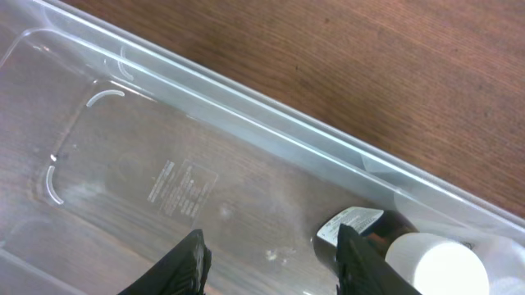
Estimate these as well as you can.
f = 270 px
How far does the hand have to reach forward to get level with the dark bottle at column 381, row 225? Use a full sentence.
For the fingertips to be even with the dark bottle at column 381, row 225, the arm must advance 3.9 centimeters.
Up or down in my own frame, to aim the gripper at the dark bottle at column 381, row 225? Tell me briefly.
The gripper should go down.
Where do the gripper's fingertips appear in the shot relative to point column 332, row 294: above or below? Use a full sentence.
The gripper's fingertips appear above point column 332, row 294 in the shot.
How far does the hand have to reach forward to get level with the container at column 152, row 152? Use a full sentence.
For the fingertips to be even with the container at column 152, row 152, the arm must advance 12.2 centimeters.
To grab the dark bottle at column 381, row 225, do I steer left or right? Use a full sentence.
To line up with the dark bottle at column 381, row 225, the gripper must shift right.
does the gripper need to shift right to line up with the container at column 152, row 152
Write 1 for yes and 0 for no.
0
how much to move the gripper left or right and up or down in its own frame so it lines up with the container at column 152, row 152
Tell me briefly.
You'd move 8.8 centimeters to the left and 2.3 centimeters down.
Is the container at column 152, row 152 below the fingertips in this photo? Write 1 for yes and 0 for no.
0.
